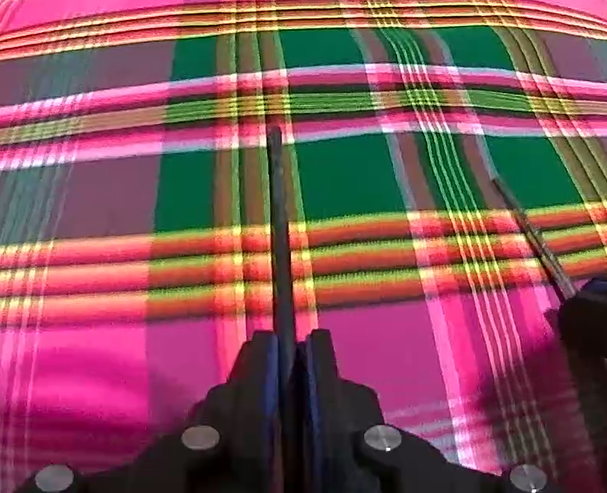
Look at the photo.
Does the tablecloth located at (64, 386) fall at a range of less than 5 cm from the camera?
Nope.

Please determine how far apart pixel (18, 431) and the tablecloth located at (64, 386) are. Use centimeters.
About 1.9 cm.

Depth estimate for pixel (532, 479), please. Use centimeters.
About 6.7 cm.

